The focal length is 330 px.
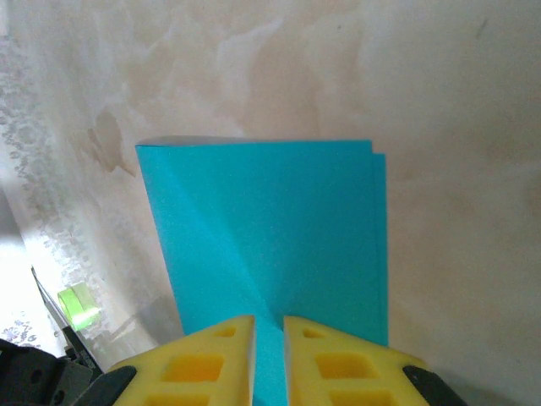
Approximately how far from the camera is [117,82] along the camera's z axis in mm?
119

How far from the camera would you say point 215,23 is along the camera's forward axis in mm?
74

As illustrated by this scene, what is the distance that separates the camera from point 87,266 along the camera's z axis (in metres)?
0.26

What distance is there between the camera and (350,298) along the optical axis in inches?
2.88

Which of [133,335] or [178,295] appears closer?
[178,295]

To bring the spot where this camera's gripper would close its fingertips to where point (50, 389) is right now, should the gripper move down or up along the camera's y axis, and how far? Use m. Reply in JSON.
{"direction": "down", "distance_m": 0.057}

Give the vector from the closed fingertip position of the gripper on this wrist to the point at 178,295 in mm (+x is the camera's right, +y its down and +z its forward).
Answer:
(-41, 3, 51)

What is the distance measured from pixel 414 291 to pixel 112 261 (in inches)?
7.38

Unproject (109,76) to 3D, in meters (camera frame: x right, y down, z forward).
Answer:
(-0.060, -0.048, 0.122)

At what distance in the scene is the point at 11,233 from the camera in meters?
0.60

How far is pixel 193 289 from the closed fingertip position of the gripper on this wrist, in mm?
50

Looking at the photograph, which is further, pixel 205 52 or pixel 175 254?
pixel 175 254

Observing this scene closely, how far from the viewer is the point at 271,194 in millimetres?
81

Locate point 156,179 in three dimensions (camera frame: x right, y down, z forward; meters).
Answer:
(-0.042, -0.010, 0.121)

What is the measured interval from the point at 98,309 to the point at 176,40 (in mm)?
268

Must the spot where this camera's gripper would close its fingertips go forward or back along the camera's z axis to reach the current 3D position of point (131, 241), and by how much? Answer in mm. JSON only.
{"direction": "forward", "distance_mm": 72}

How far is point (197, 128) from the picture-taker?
9.3 cm

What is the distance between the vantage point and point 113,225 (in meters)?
0.18

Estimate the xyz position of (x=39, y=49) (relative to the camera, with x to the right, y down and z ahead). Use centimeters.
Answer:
(-12.0, -8.1, 17.0)

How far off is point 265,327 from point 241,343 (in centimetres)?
3.1

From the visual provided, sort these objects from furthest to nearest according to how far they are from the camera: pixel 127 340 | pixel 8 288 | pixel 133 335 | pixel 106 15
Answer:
1. pixel 8 288
2. pixel 127 340
3. pixel 133 335
4. pixel 106 15

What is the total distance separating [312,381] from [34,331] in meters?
0.80

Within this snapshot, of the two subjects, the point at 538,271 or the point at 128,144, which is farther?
the point at 128,144

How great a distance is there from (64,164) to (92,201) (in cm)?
4.0

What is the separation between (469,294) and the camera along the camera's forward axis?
0.177ft

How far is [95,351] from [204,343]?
0.39m

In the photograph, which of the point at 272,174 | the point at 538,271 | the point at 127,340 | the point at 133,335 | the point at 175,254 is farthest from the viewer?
the point at 127,340
